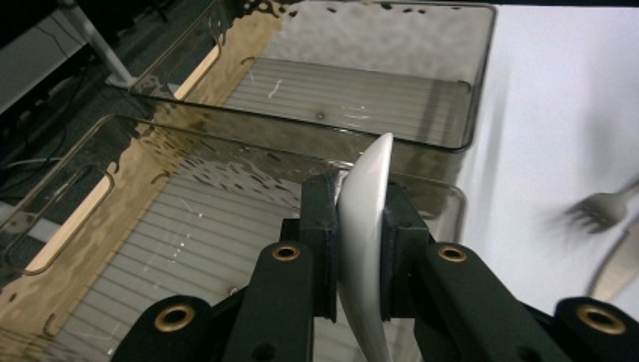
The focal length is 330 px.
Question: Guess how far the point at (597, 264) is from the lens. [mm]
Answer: 206 mm.

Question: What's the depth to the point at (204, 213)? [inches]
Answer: 10.7 in.

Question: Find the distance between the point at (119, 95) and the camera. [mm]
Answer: 1549 mm.

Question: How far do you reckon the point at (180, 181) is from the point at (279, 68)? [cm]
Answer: 16.8 cm.

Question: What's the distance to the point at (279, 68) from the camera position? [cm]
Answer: 36.9 cm.

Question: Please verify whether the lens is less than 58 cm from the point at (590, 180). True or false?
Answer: True.

